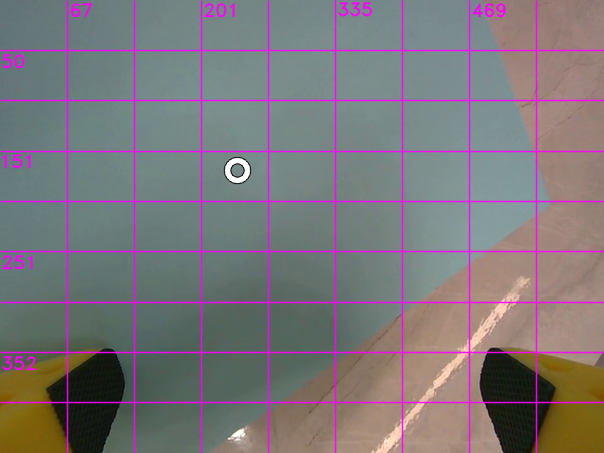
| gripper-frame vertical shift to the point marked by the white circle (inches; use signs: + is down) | -1.6 |
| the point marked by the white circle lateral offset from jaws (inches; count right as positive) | -0.7 |
